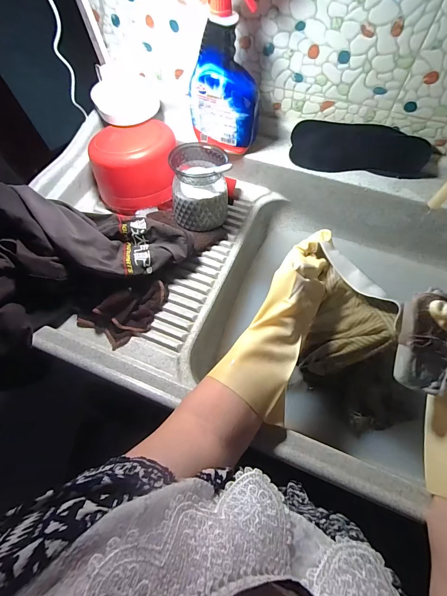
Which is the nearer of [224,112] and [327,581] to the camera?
[327,581]

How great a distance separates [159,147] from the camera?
0.55 m

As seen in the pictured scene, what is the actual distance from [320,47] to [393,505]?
0.64 metres

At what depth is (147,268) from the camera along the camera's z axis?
1.617ft

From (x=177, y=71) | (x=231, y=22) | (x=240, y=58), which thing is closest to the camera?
(x=231, y=22)

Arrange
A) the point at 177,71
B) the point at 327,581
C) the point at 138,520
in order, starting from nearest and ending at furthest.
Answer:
1. the point at 138,520
2. the point at 327,581
3. the point at 177,71

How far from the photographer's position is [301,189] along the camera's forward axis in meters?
0.61

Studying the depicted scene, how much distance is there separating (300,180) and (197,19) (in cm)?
32.2

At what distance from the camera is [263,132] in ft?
2.00

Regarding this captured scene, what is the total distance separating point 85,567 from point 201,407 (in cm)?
18.7

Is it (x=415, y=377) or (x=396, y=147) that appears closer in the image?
(x=415, y=377)

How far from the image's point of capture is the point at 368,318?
43.2 centimetres

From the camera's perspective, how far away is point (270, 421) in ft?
1.26

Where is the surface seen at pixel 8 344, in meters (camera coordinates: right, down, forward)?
(-0.308, 0.065, 0.450)

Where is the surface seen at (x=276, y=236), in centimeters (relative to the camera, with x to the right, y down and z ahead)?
(12.2, -14.4, 70.0)

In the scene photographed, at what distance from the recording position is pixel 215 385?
37.1 cm

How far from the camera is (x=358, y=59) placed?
1.499 feet

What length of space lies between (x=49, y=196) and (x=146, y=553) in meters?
0.57

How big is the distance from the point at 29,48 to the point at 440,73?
1337 millimetres

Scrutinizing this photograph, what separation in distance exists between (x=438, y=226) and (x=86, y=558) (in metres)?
0.68

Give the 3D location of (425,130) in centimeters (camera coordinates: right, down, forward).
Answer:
(34.5, -28.7, 50.9)

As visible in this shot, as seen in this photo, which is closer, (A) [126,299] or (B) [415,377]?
(B) [415,377]

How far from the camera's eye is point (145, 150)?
0.54 m
